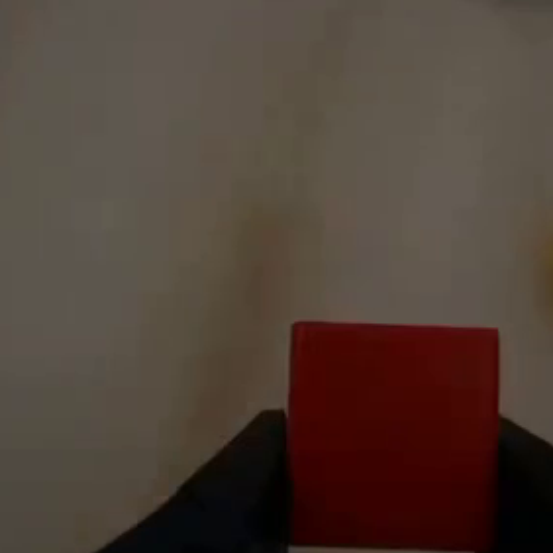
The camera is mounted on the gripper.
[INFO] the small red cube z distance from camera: 8.6 cm.
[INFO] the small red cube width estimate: 2.9 cm.
